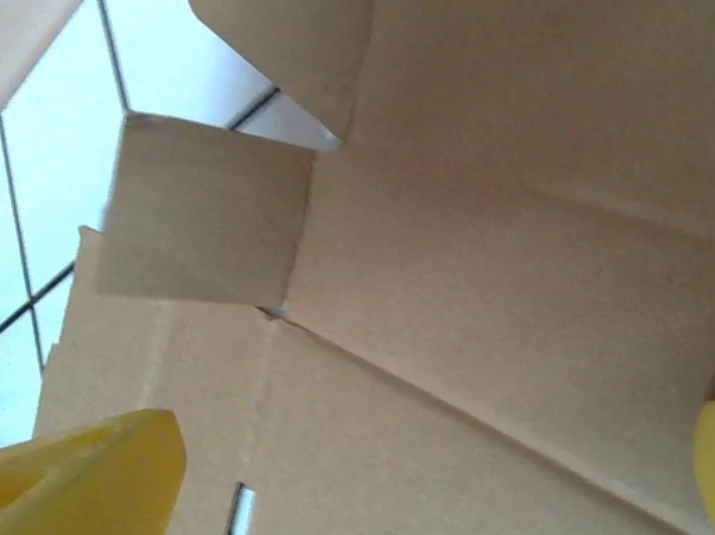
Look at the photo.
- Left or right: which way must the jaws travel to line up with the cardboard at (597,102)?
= right
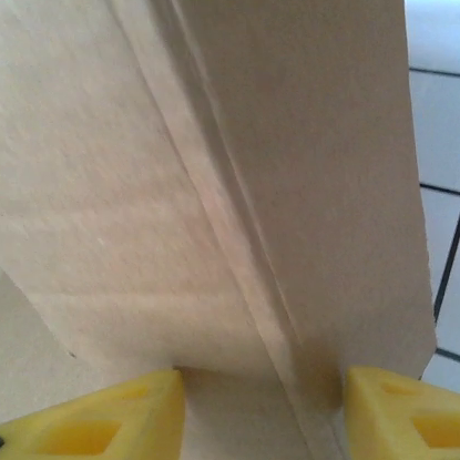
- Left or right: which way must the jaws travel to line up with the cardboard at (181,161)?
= left
